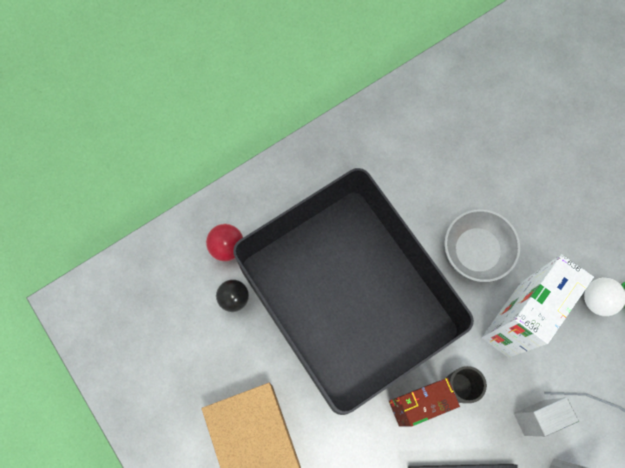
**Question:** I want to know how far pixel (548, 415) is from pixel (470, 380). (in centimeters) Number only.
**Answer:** 11

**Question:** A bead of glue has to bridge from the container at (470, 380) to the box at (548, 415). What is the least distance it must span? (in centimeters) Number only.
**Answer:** 5

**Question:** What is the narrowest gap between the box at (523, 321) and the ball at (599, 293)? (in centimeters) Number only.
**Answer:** 4

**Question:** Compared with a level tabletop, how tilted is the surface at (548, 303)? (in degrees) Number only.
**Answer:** 0

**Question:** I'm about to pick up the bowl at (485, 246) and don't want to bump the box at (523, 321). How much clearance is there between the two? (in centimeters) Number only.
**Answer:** 2

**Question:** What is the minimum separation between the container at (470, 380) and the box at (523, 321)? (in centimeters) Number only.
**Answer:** 5

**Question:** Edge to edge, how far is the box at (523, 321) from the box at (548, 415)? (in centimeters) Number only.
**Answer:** 7

